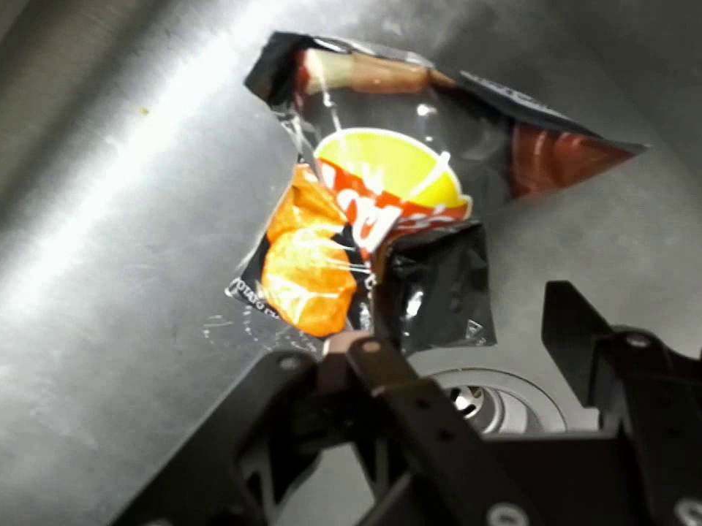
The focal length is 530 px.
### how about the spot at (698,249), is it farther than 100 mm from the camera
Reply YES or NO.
YES

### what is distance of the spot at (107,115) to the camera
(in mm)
223

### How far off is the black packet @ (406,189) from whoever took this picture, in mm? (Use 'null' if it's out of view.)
155

